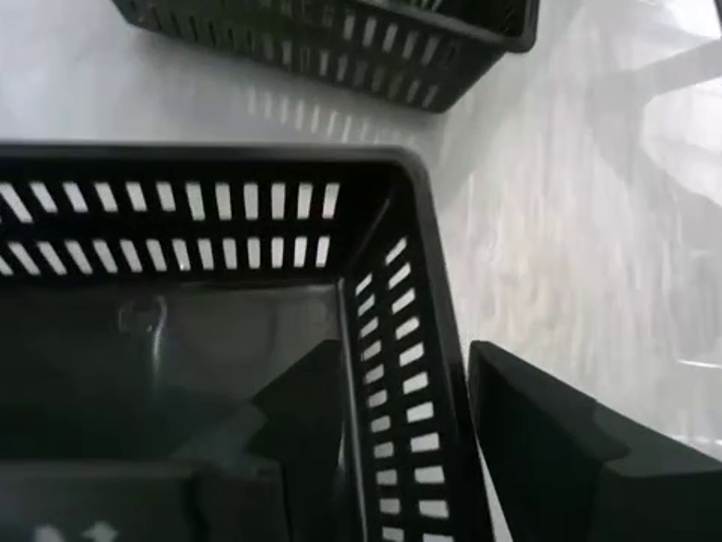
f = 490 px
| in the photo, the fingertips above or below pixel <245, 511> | above |
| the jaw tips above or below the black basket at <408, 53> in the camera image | below |
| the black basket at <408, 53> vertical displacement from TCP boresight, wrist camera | up by 3 inches |
